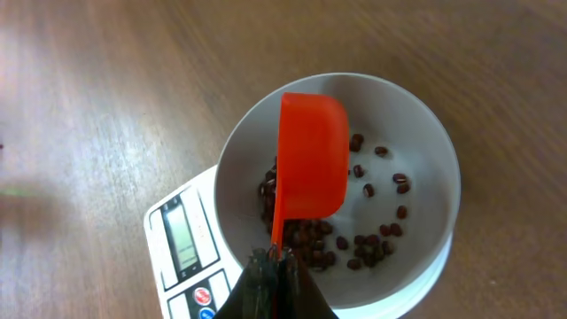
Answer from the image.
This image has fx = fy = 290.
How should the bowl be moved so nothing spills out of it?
Keep it level and move slowly
Point (57,112) further away than the white bowl at (425,168)? Return JSON.
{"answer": true}
How far back from the lens is point (118,263)? [centimetres] Roughly is fine. Return JSON.
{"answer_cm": 26}
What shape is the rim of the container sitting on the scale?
The rim is round.
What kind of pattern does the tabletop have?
Brown wood grain
